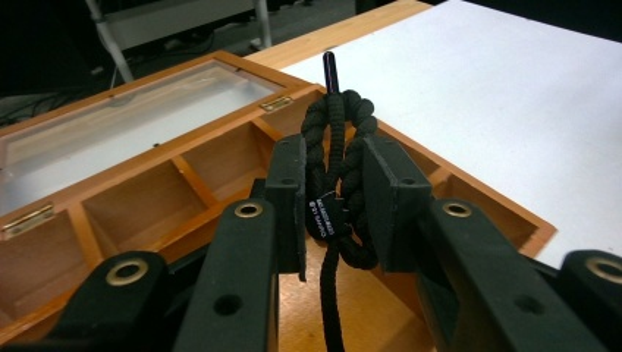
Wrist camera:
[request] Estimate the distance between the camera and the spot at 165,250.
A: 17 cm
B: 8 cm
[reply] A
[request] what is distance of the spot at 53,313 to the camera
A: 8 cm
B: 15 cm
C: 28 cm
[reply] B
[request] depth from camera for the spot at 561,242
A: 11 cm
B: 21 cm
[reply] B
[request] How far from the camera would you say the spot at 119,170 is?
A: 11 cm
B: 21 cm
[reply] B
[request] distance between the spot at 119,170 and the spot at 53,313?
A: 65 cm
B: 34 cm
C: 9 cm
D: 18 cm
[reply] C
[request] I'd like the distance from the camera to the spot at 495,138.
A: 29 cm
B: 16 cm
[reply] A
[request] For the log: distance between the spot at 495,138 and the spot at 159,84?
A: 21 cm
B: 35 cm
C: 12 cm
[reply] B
